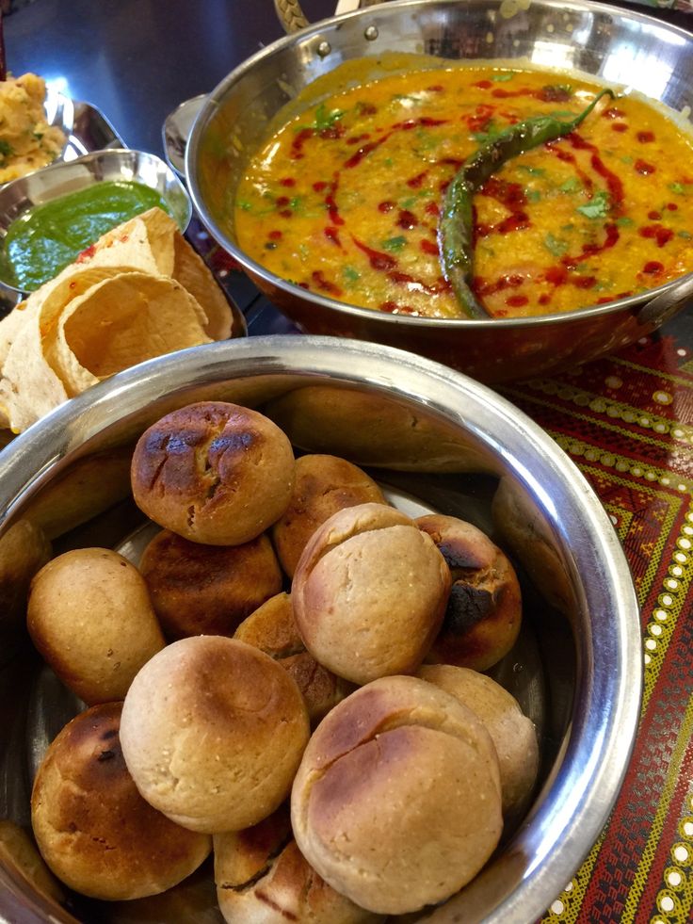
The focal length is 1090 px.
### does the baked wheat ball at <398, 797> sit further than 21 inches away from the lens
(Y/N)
N

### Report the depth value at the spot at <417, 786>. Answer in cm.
~26.0 centimetres

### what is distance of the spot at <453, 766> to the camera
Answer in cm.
~26.3 centimetres

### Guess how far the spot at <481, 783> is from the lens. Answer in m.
~0.265 metres

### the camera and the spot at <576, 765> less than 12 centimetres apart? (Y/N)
N

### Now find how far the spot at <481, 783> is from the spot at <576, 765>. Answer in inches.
~1.0 inches

